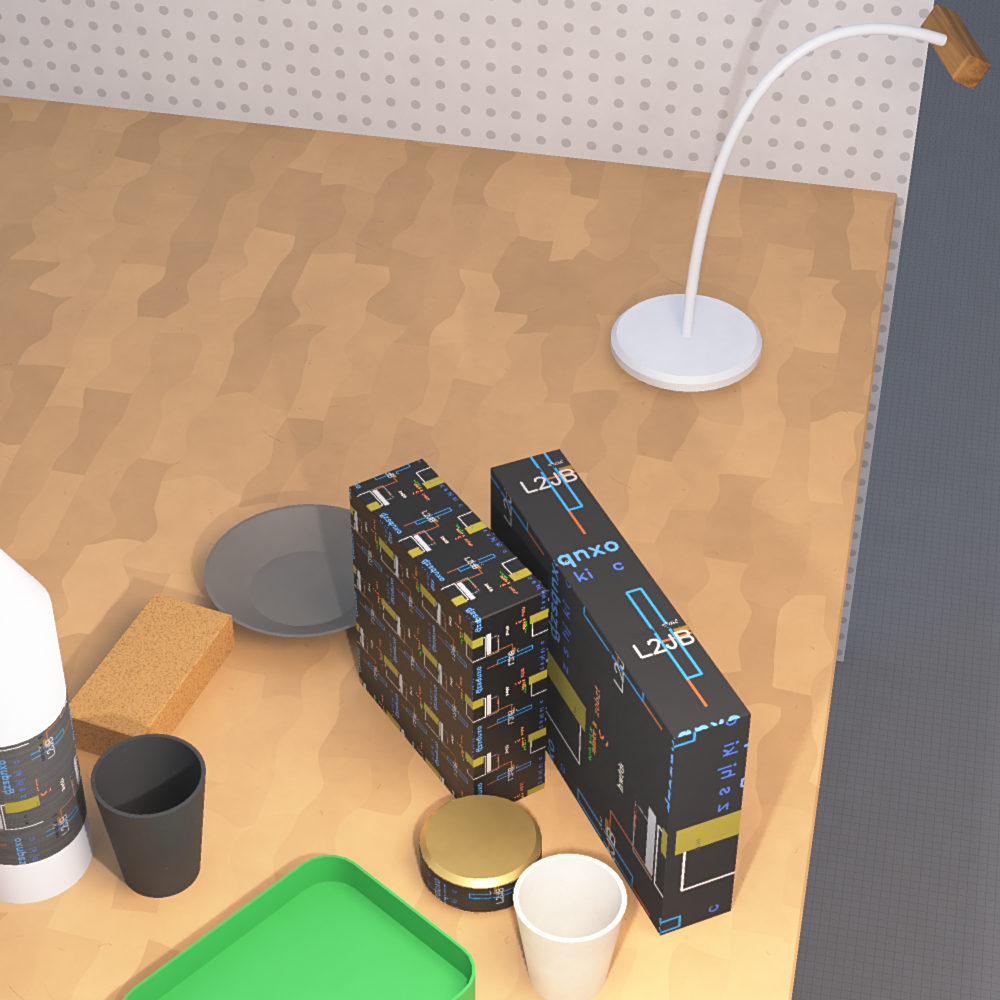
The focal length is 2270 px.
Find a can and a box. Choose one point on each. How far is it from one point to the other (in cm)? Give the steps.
Can: at (478, 852), depth ≈ 156.3 cm
Box: at (151, 674), depth ≈ 169.6 cm
Gap in the image plane ≈ 27.0 cm
Depth gap = 169.6 - 156.3 = 13.3 cm
Distance = √(gap in the image plane² + depth gap²) = √(27.0² + 13.3²) = 30.1 cm
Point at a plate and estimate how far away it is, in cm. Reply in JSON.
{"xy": [286, 571], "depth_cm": 183.0}
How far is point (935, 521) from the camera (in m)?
2.88
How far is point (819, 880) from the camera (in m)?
2.43
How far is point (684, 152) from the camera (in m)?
2.29
